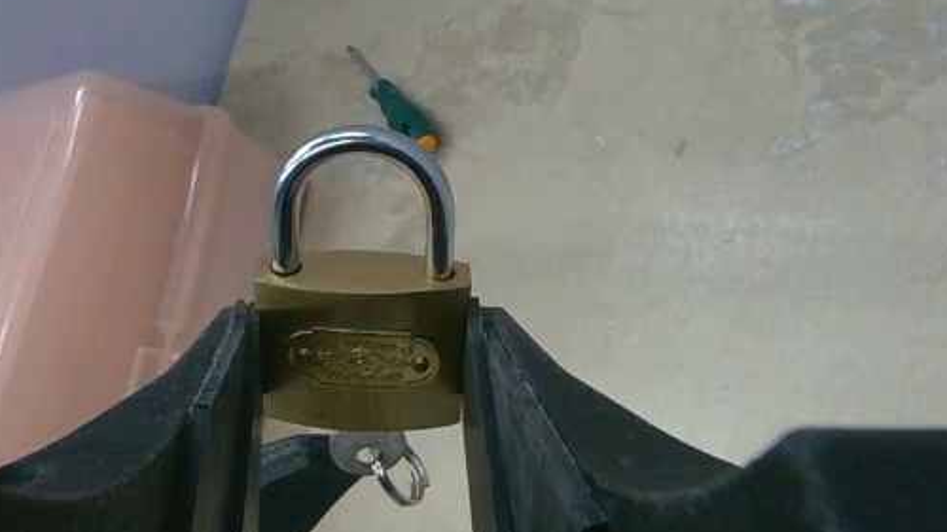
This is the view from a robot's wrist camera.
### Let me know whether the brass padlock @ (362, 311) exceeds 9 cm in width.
Nope.

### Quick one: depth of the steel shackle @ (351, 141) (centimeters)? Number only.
13.0

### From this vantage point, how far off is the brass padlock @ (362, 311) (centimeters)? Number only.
13.4

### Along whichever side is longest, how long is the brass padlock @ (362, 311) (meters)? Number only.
0.052

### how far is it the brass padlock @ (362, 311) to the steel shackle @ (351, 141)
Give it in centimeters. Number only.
2.8

